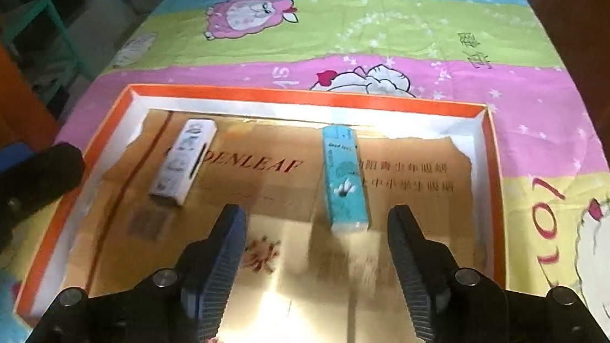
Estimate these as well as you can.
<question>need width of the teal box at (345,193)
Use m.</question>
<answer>Approx. 0.023 meters</answer>
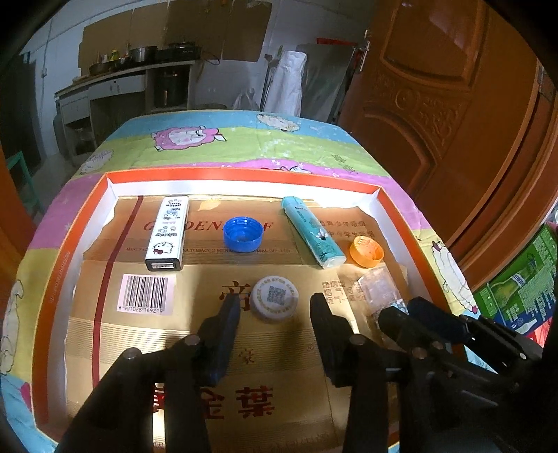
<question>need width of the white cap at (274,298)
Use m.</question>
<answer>Approx. 0.028 meters</answer>
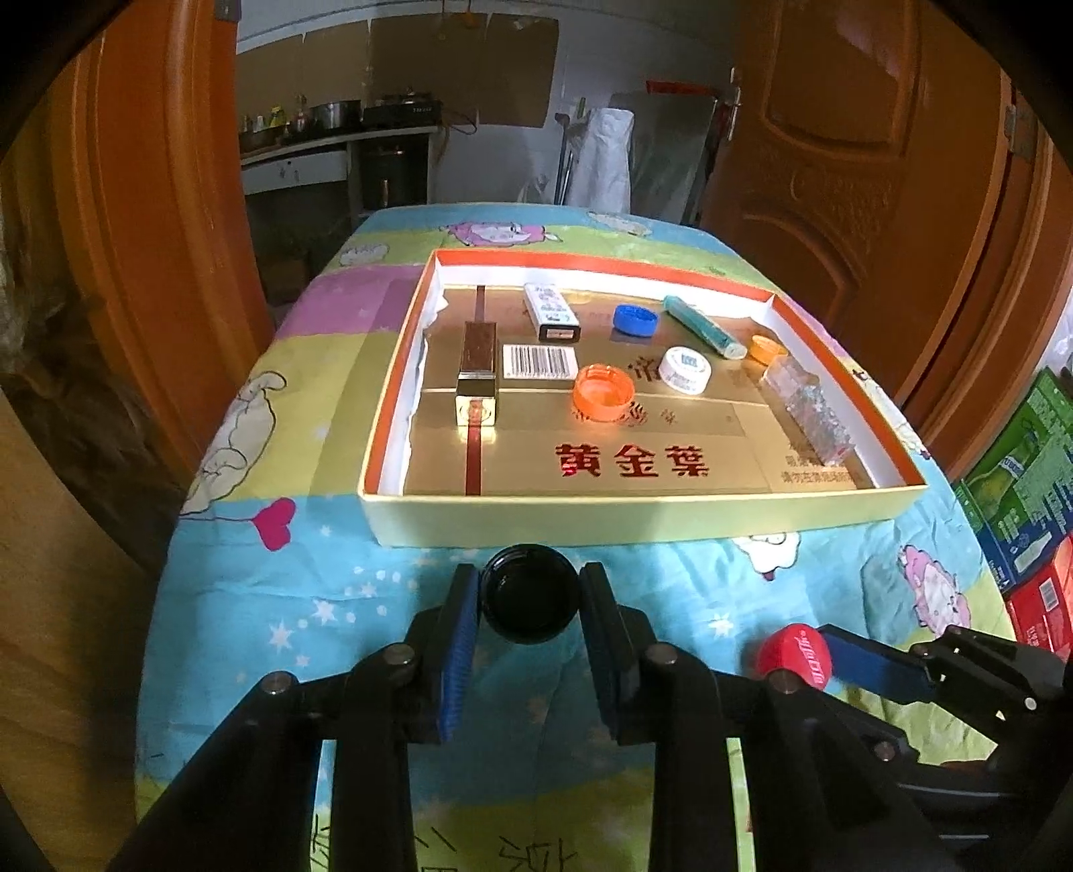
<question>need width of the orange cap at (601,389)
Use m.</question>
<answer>Approx. 0.030 meters</answer>
